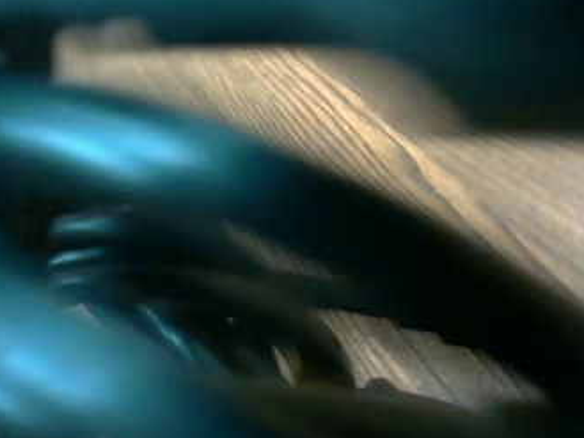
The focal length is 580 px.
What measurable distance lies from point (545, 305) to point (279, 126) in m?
0.184

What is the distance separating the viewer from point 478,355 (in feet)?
0.810

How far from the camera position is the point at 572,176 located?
294mm

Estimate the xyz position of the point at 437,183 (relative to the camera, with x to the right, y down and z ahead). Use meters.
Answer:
(0.075, -0.019, 0.309)

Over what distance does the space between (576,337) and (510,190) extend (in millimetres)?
81

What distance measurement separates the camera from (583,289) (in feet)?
0.840

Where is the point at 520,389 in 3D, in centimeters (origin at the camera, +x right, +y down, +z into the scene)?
(8.8, 6.6, 23.5)

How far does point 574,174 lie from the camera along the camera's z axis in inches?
11.59

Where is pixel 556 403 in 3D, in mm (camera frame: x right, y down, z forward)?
(99, 69, 229)

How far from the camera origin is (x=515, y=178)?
300 millimetres

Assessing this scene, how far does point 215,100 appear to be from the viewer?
39.5 centimetres

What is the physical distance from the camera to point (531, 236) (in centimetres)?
27.7

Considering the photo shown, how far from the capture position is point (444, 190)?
0.998 feet

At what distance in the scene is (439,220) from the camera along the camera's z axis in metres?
0.293
